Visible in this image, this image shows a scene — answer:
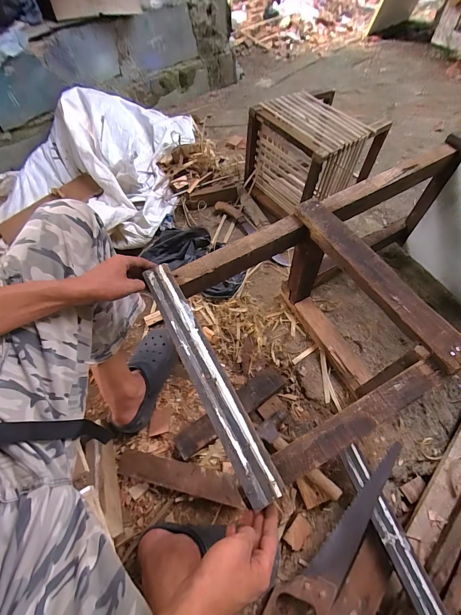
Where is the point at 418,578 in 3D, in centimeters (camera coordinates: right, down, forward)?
(32.3, 46.4, 51.4)

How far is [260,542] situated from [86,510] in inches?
9.00

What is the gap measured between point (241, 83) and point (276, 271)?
1355 mm

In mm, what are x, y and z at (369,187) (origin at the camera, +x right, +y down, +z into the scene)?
(310, -267, 667)

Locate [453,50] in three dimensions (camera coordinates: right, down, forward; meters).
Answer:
(1.355, -1.560, 1.822)

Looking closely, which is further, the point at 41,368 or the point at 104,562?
the point at 41,368

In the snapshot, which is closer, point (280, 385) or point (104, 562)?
point (104, 562)

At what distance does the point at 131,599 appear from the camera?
0.327m

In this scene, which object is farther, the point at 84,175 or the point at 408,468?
the point at 84,175

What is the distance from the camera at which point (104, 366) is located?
634 mm

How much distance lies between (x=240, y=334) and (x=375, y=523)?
1.702 feet

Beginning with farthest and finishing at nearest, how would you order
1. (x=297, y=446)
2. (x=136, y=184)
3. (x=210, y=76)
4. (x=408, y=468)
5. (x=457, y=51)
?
(x=457, y=51) → (x=210, y=76) → (x=136, y=184) → (x=408, y=468) → (x=297, y=446)

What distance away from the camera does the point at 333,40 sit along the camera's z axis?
6.889ft

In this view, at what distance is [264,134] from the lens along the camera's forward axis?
101.2cm

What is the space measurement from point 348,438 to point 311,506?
326 mm

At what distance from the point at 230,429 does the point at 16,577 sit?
26.6 cm

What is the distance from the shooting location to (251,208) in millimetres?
1098

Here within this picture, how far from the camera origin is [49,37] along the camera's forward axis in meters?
1.071

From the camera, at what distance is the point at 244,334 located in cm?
86.6

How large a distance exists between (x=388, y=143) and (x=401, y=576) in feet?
5.082

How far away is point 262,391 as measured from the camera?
0.771 metres

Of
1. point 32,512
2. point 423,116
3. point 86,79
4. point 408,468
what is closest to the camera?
point 32,512

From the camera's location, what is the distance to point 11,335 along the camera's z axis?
1.391 feet
